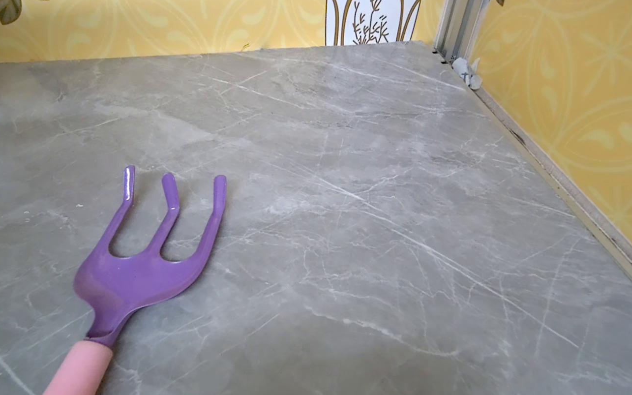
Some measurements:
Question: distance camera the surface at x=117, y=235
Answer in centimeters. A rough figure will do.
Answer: 22cm

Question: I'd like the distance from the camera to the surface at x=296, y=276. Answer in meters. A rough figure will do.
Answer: 0.20m

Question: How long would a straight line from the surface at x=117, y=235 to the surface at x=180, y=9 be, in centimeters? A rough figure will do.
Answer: 31cm

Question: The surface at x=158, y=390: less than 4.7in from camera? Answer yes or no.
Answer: No

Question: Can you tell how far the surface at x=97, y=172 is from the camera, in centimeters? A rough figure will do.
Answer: 26cm

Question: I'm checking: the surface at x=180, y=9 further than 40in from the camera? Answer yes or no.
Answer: No

